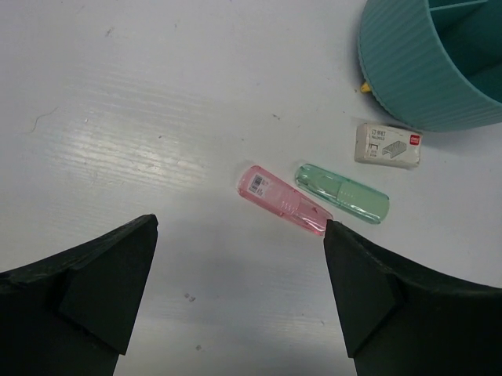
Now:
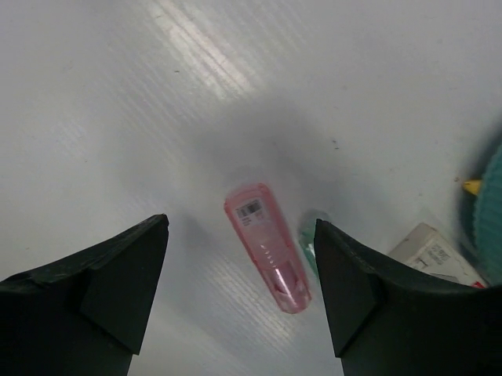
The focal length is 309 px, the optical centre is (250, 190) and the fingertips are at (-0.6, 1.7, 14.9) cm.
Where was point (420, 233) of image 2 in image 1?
[360, 132]
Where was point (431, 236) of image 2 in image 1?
[366, 127]
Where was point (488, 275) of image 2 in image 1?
[412, 125]
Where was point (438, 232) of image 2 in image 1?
[368, 123]
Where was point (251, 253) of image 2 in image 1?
[276, 210]
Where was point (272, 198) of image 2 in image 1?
[264, 169]
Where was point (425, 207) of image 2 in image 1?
[352, 116]
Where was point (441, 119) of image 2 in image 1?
[321, 65]
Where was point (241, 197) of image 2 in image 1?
[247, 179]
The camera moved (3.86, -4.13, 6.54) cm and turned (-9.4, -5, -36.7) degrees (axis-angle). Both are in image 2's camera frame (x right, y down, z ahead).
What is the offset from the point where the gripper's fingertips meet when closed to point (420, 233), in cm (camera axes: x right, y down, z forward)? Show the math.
Same point in image 1: (360, 132)
Lens distortion: small
With the camera's turn undone = (360, 132) rotated by (9.4, 5, 36.7) degrees = (423, 170)
Disparity in y = 170 − 233 = -63 px
Pixels from centre = 170 − 190 = -20 px
Depth = (focal length × move down − pixels from centre × move ahead) / disparity = (309 × (-4.13) − (-20) × 6.54) / (-63) = (-1276.17 − (-130.8)) / (-63) = -1145.37 / (-63) = 18.2 cm
Right of the camera = (x − centre x) × depth / focal length = (420 − 250) × 18.2 / 309 = 10.0 cm
Down from the camera = (y − centre y) × depth / focal length = (233 − 190) × 18.2 / 309 = 2.5 cm
From the fingertips = (right, down, depth) − fingertips = (10.0, 2.5, 18.2) − (-0.6, 1.7, 14.9) = (10.6, 0.8, 3.3) cm
If I closed now, would that point be between the fingertips? no
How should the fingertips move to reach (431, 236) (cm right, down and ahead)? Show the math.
Same point in image 1: (366, 127)
Lens distortion: small
With the camera's turn undone = (366, 127) rotated by (9.4, 5, 36.7) degrees = (432, 170)
Disparity in y = 170 − 236 = -66 px
Pixels from centre = 170 − 190 = -20 px
Depth = (focal length × move down − pixels from centre × move ahead) / disparity = (309 × (-4.13) − (-20) × 6.54) / (-66) = (-1276.17 − (-130.8)) / (-66) = -1145.37 / (-66) = 17.4 cm
Right of the camera = (x − centre x) × depth / focal length = (431 − 250) × 17.4 / 309 = 10.2 cm
Down from the camera = (y − centre y) × depth / focal length = (236 − 190) × 17.4 / 309 = 2.6 cm
From the fingertips = (right, down, depth) − fingertips = (10.2, 2.6, 17.4) − (-0.6, 1.7, 14.9) = (10.8, 0.9, 2.5) cm
If I closed now, would that point be between the fingertips? no
